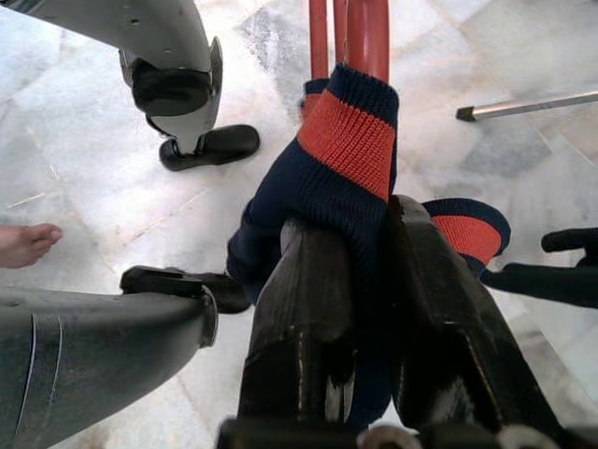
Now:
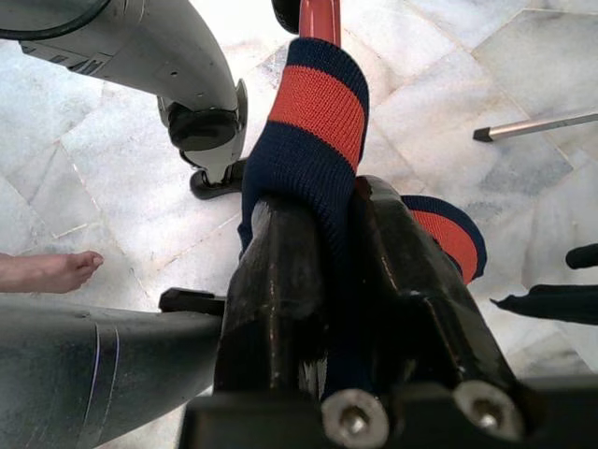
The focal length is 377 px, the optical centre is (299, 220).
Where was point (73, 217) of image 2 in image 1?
[28, 185]
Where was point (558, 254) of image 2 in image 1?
[531, 236]
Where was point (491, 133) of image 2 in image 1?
[475, 112]
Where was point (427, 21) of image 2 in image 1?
out of view
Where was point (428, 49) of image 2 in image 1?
[415, 20]
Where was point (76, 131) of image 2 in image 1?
[30, 90]
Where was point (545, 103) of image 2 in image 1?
[529, 84]
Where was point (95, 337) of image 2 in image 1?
[31, 329]
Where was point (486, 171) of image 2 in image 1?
[467, 152]
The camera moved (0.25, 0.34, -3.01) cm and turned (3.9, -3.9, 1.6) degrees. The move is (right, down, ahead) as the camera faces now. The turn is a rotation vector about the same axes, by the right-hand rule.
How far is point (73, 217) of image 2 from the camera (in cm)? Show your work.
In image 1: (28, 185)
Lens distortion: small
With the camera's turn undone = (28, 185) rotated by (-3.9, 3.9, -1.6) degrees = (65, 219)
Parallax in x = 65 - 73 = -8 px, too small to triangulate
Depth ≈ 79.1 cm
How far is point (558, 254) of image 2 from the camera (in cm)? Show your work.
In image 1: (531, 236)
Lens distortion: small
With the camera's turn undone = (531, 236) rotated by (-3.9, 3.9, -1.6) degrees = (570, 256)
Parallax in x = 570 - 558 = 12 px
Pixels from centre = 570 - 299 = 271 px
Depth = (focal length · move right - pixels from centre · move ahead) / parallax = (377 · 0.25 - 271 · (-3.01)) / 12 = (94.25 - (-815.71)) / 12 = 909.96 / 12 = 75.8 cm
